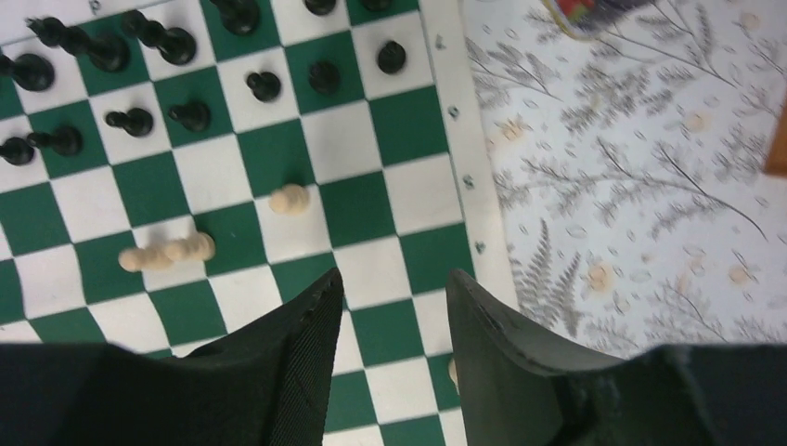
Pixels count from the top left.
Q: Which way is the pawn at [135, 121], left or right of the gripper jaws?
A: left
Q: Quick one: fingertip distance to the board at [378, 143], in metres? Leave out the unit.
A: 0.092
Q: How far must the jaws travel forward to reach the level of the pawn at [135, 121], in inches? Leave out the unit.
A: 3.7
